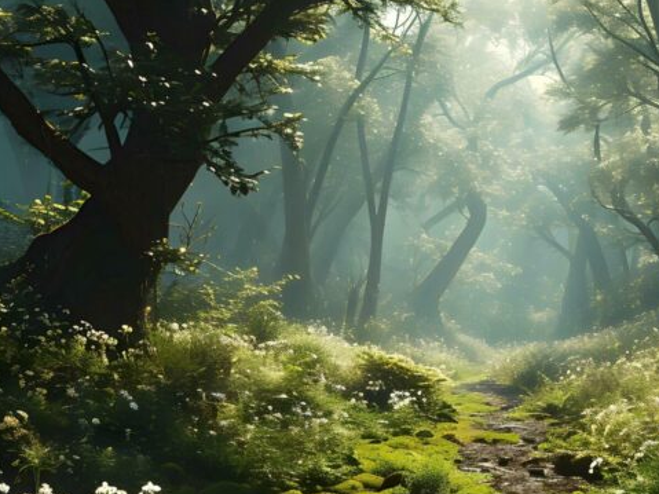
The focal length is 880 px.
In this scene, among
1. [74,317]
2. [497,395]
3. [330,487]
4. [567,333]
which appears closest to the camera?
[330,487]

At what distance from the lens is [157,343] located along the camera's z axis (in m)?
9.73

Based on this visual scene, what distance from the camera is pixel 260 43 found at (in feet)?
35.9

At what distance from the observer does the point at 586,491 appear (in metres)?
7.01

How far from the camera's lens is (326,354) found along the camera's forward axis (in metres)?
13.1

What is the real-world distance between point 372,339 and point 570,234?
33167 mm

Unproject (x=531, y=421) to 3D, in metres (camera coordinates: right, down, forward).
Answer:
(2.87, 2.47, 12.40)

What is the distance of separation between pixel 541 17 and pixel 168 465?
3923 cm

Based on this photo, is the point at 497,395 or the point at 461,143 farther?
the point at 461,143

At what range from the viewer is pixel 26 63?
9.51m

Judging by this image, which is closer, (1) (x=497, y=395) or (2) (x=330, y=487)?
(2) (x=330, y=487)

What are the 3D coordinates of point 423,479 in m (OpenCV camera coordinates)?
(0.77, 1.90, 7.26)

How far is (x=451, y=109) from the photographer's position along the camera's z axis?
5494cm

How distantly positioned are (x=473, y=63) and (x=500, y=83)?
17.4 feet

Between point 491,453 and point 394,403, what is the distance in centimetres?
211

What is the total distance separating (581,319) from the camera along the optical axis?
44300 millimetres

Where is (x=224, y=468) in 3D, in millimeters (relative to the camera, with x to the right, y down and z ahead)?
(-828, 1781, 7320)

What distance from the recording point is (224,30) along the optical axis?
459 inches

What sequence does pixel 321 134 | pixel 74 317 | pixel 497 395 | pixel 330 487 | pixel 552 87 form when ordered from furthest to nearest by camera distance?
pixel 321 134 → pixel 552 87 → pixel 497 395 → pixel 74 317 → pixel 330 487

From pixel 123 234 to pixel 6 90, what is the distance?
2008 millimetres

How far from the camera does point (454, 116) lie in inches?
2150

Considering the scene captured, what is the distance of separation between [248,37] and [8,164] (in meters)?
50.0

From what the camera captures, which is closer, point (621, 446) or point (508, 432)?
point (621, 446)
